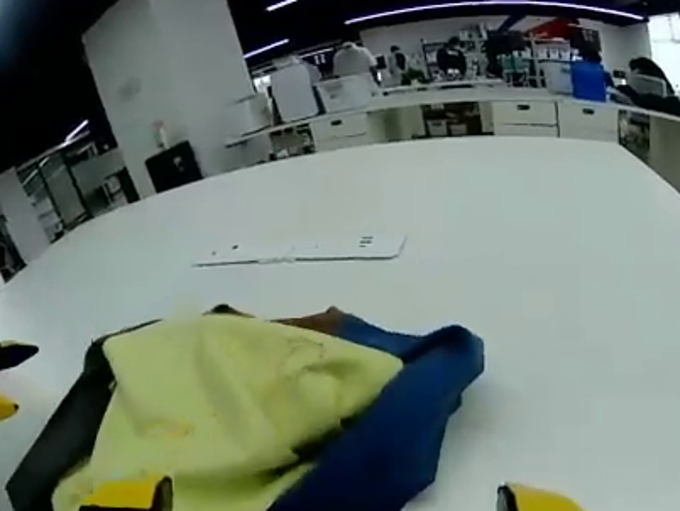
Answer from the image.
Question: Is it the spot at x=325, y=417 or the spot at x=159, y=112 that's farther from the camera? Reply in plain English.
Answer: Probably the spot at x=159, y=112.

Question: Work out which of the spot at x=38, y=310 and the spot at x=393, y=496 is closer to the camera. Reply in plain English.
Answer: Closer: the spot at x=393, y=496

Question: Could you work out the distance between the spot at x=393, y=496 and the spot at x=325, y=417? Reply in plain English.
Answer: That's roughly 2.0 inches.

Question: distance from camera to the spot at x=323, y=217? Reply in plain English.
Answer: About 20.8 inches.

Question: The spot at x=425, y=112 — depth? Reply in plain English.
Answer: It's roughly 166.4 inches from the lens.

